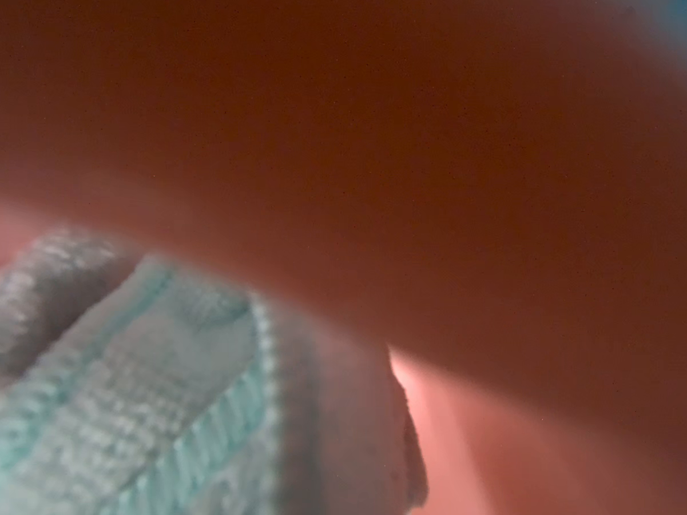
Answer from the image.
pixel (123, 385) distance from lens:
5.4 cm
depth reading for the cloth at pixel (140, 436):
5.2 cm
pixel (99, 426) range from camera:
5.2 cm
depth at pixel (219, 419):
5.5 cm
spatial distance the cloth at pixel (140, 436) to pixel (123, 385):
0.7 cm
